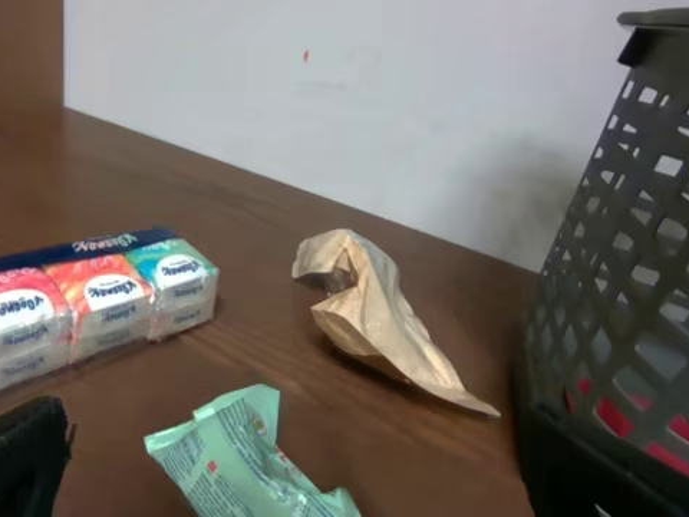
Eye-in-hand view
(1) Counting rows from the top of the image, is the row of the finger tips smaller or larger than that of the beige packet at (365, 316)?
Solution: Larger.
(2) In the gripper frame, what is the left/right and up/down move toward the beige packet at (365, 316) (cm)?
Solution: right: 5.3; down: 11.6
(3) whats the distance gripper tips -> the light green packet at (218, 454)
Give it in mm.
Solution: 159
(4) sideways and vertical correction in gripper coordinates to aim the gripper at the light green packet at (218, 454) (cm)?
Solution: left: 3.7; down: 12.0
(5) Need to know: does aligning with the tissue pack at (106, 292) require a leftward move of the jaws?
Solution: Yep.
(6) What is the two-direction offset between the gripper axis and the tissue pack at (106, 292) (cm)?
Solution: left: 11.7; down: 7.6
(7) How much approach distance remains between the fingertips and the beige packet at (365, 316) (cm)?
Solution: 21.9
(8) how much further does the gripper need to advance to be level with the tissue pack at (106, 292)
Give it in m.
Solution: 0.184
